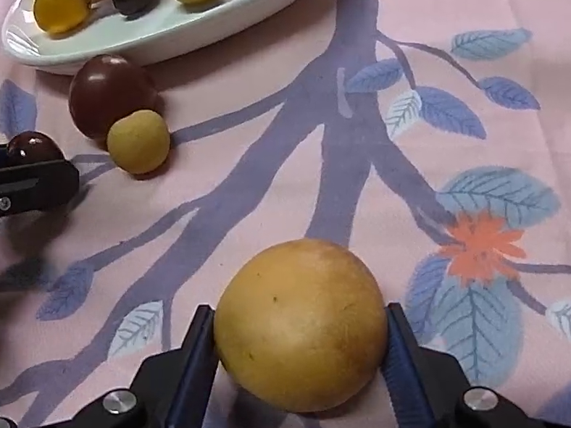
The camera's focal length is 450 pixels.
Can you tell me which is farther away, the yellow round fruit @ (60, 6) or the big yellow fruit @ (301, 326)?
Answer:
yellow round fruit
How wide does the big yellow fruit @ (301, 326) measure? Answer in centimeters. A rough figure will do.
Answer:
4
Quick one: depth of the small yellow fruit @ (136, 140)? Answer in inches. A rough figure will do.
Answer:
7
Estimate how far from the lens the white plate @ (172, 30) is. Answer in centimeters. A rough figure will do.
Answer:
18
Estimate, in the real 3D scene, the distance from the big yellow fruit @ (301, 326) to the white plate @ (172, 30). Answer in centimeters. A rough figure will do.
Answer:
15
